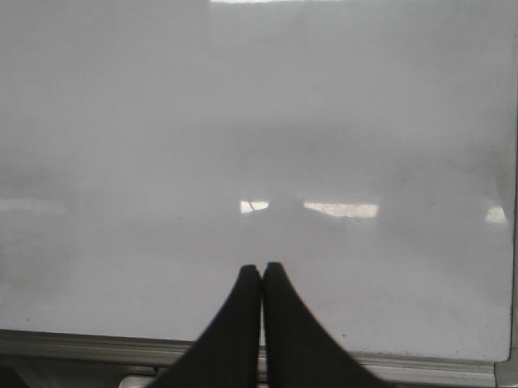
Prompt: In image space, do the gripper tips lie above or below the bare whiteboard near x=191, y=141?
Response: Below.

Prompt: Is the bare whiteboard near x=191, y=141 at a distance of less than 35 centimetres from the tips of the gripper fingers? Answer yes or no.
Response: Yes.

